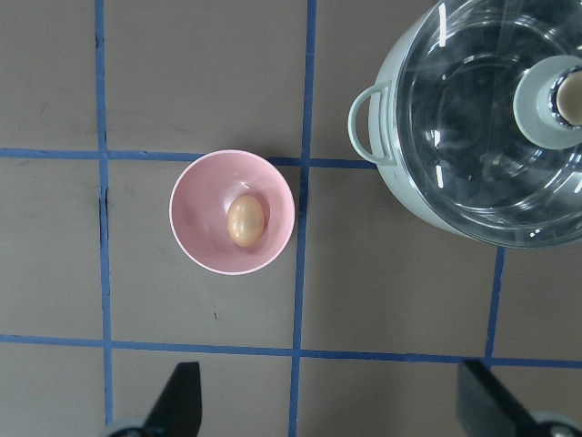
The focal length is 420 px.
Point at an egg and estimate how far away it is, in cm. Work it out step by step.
Position in the image: (245, 218)
Edges: (245, 195), (245, 247)
Apparent span = 247 - 195 = 52 px
True span ≈ 5.9 cm
Distance from the camera = focal length × true span / apparent span = 420 × 5.9 / 52 = 47.7 cm
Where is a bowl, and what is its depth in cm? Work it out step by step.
Position in the image: (225, 175)
Edges: (169, 212), (295, 212)
Apparent span = 295 - 169 = 126 px
True span ≈ 13.4 cm
Distance from the camera = focal length × true span / apparent span = 420 × 13.4 / 126 = 44.7 cm
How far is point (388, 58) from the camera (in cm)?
39.7
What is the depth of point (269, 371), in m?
0.530
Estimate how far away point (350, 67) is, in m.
0.474
